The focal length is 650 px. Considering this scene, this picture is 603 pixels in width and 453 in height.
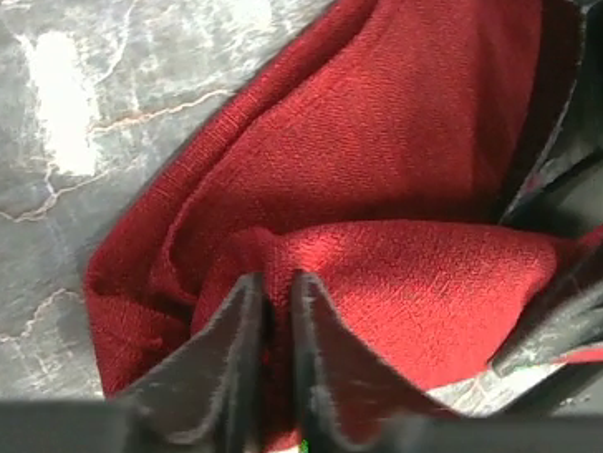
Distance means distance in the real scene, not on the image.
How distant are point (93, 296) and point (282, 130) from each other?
0.065m

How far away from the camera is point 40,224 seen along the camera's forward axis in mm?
144

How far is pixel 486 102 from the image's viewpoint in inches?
8.83

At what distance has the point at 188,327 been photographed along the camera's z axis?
16.4cm

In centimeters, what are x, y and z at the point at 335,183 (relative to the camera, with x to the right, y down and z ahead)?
(1.0, -1.3, 19.0)

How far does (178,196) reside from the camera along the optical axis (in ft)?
0.527

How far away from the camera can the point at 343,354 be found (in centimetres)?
9.7

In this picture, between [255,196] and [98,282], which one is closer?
[98,282]

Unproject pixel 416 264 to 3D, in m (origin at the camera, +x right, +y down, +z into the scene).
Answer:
(0.031, 0.010, 0.177)

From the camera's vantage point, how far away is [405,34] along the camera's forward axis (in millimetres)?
194

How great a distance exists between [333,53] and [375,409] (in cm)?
12.6

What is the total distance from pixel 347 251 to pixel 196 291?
0.040 metres

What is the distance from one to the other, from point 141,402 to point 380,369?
1.30 inches

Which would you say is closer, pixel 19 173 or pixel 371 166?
pixel 19 173

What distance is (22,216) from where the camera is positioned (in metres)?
0.141

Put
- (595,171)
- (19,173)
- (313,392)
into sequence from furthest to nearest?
1. (595,171)
2. (19,173)
3. (313,392)

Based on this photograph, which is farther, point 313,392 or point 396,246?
point 396,246

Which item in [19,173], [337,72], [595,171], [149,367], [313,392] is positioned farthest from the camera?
[595,171]

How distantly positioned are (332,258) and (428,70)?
0.250 feet

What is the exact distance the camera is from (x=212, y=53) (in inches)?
6.30

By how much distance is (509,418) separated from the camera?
0.113 ft

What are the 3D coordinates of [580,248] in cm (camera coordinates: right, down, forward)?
(8.9, 0.7, 20.9)

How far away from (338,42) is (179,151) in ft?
0.183
